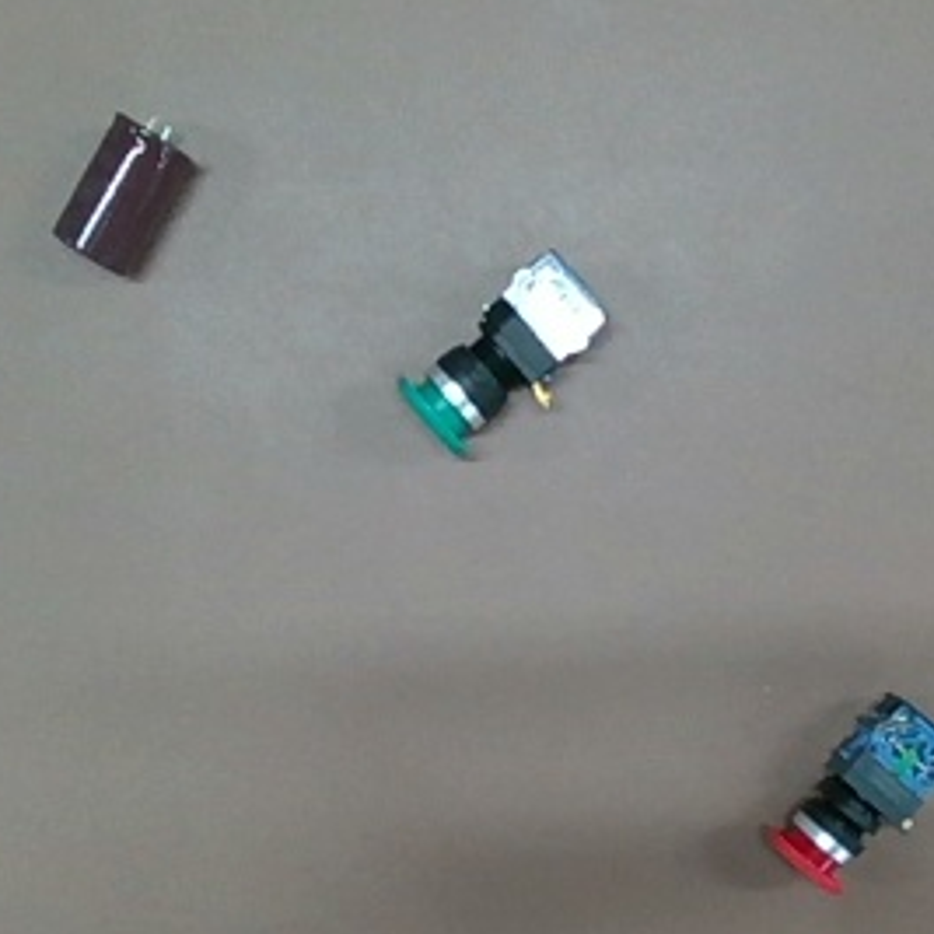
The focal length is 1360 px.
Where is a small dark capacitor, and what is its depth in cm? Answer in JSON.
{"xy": [131, 187], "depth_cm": 48.9}
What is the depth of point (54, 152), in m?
0.509
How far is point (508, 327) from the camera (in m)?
0.499
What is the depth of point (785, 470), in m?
0.534
